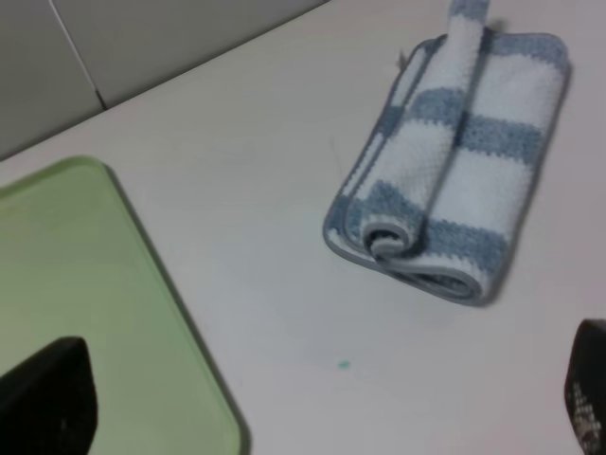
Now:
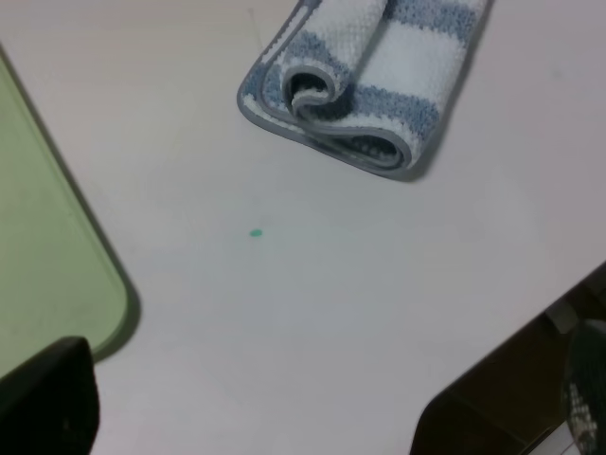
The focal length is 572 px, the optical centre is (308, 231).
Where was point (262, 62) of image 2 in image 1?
[343, 194]
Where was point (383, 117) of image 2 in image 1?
[454, 257]
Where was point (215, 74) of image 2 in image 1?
[304, 208]
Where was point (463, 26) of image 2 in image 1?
[529, 148]
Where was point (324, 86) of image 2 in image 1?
[399, 237]
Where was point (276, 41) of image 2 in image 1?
[355, 171]
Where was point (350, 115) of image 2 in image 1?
[424, 254]
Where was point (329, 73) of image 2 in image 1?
[403, 227]
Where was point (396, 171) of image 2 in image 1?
[469, 300]
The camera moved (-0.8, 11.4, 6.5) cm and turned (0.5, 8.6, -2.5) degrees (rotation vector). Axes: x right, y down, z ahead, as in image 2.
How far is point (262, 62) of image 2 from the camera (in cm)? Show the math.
In image 1: (343, 194)
Lens distortion: small
With the camera's turn undone = (343, 194) rotated by (-0.5, -8.6, 2.5) degrees = (258, 199)
Parallax in y = 199 - 62 = 137 px
Pixels from centre = 199 - 231 = -32 px
Depth = (focal length * move down - pixels from centre * move ahead) / parallax = (572 * 11.4 - (-32) * 6.5) / 137 = (6520.8 - (-208)) / 137 = 6728.8 / 137 = 49.1 cm
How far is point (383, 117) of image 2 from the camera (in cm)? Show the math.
In image 1: (454, 257)
Lens distortion: small
With the camera's turn undone = (454, 257) rotated by (-0.5, -8.6, 2.5) degrees = (364, 266)
Parallax in y = 266 - 117 = 149 px
Pixels from centre = 266 - 231 = 35 px
Depth = (focal length * move down - pixels from centre * move ahead) / parallax = (572 * 11.4 - 35 * 6.5) / 149 = (6520.8 - 227.5) / 149 = 6293.3 / 149 = 42.2 cm
